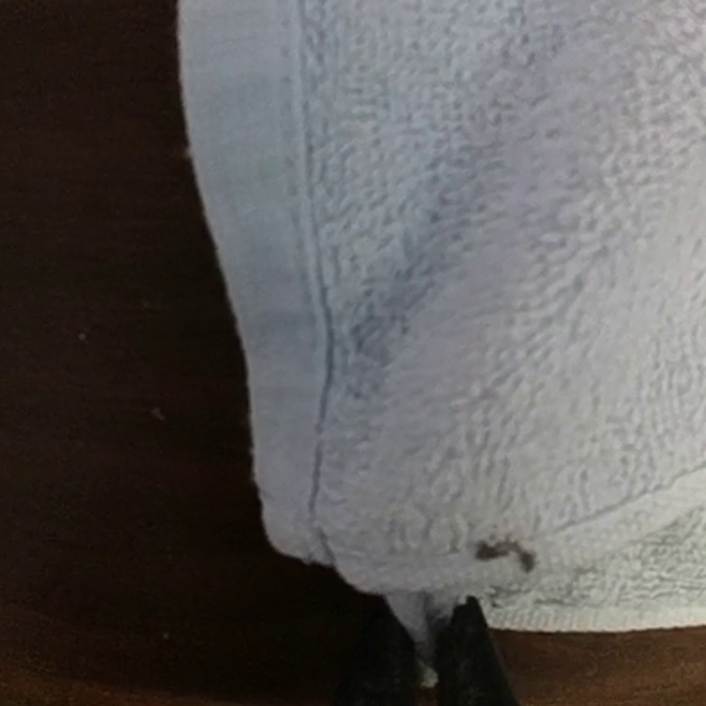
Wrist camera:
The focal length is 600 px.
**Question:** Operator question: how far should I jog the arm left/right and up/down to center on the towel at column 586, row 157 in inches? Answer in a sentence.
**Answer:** Shift 0.8 in to the right and 2.9 in up.

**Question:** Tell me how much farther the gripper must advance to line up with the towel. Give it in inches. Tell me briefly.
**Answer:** The towel: 0.5 in.

